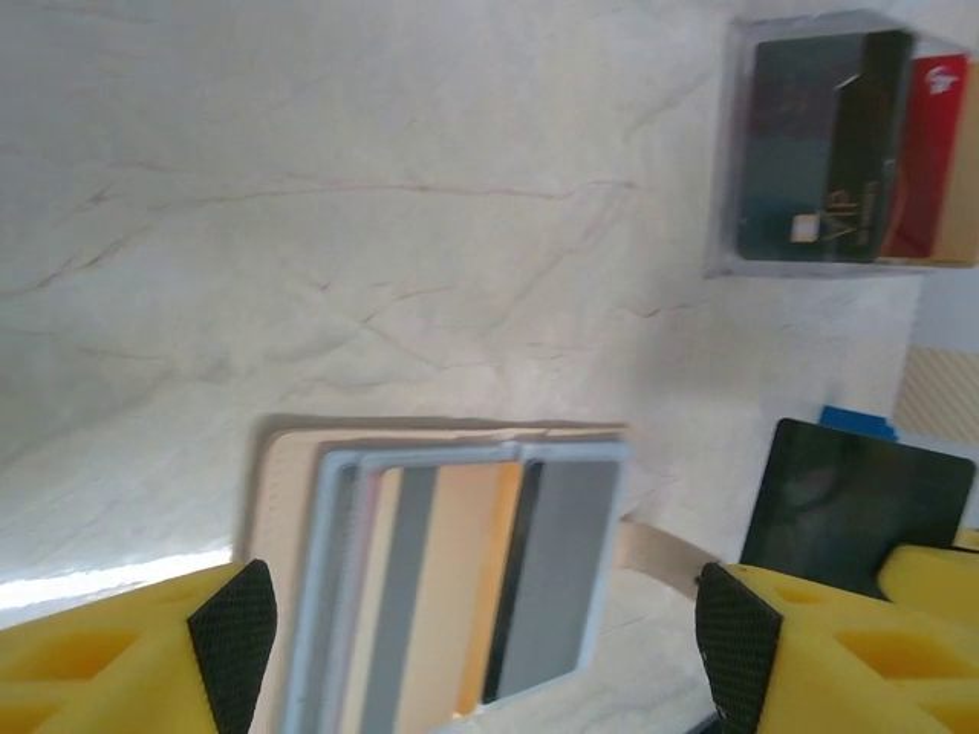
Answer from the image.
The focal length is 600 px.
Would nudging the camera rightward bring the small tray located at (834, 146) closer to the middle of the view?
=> yes
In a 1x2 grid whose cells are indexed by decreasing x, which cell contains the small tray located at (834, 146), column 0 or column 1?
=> column 0
